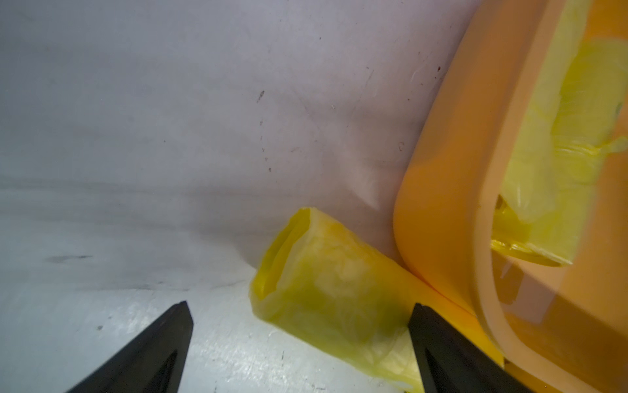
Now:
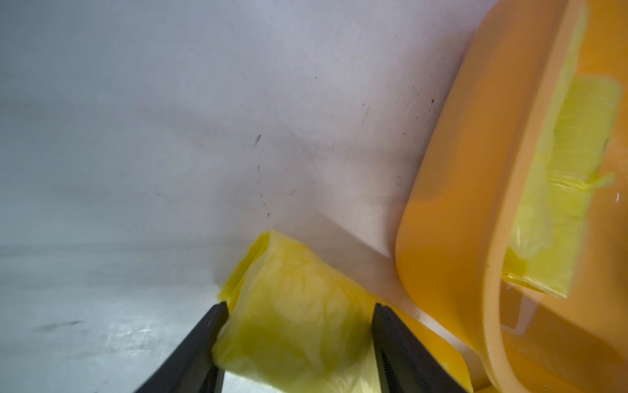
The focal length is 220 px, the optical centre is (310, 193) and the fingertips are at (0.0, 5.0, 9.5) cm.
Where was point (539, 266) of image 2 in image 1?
[543, 231]
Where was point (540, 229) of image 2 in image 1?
[543, 188]
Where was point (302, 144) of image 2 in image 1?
[304, 103]
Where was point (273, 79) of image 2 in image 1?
[277, 37]
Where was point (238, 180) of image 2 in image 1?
[241, 133]
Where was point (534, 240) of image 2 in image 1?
[536, 200]
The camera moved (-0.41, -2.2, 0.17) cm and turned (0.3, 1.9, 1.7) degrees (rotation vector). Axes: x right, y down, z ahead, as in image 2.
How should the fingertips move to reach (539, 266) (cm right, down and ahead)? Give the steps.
Same point in image 1: (543, 231)
Lens distortion: small
Without the rotation = (543, 231) rotated by (-0.3, -1.9, -1.7) degrees = (529, 224)
Parallax in y = 224 - 266 = -42 px
Pixels from centre = 224 - 193 = 31 px
Depth = (focal length * move down - pixels from centre * move ahead) / parallax = (220 * (-2.2) - 31 * 0.17) / (-42) = (-484 - 5.27) / (-42) = -489.27 / (-42) = 11.6 cm
Right of the camera: about 12.1 cm
Down from the camera: about 3.6 cm
Offset = (right, down, depth) - fingertips = (12.1, 3.6, 11.6) - (0.0, 5.0, 9.5) = (12.1, -1.4, 2.1) cm
Between the fingers? no
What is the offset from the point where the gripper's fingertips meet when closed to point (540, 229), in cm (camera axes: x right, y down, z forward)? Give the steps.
Same point in image 1: (543, 188)
Lens distortion: small
Without the rotation = (543, 188) rotated by (-0.3, -1.9, -1.7) degrees = (528, 183)
Parallax in y = 183 - 229 = -46 px
Pixels from centre = 183 - 193 = -10 px
Depth = (focal length * move down - pixels from centre * move ahead) / parallax = (220 * (-2.2) - (-10) * 0.17) / (-46) = (-484 - (-1.7)) / (-46) = -482.3 / (-46) = 10.5 cm
Right of the camera = (x - centre x) * depth / focal length = (540 - 310) * 10.5 / 220 = 11.0 cm
Down from the camera = (y - centre y) * depth / focal length = (229 - 193) * 10.5 / 220 = 1.7 cm
Offset = (right, down, depth) - fingertips = (11.0, 1.7, 10.5) - (0.0, 5.0, 9.5) = (11.0, -3.3, 1.0) cm
Between the fingers? no
